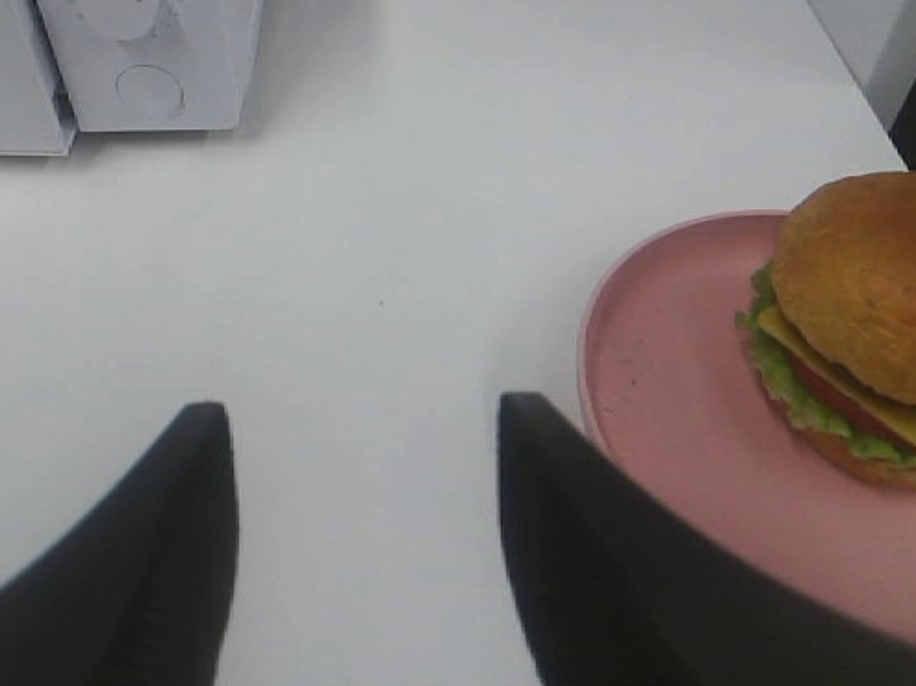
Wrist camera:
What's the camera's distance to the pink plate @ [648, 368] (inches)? 16.5
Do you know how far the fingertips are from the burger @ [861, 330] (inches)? 11.1
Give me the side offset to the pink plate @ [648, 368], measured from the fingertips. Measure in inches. right by 5.5
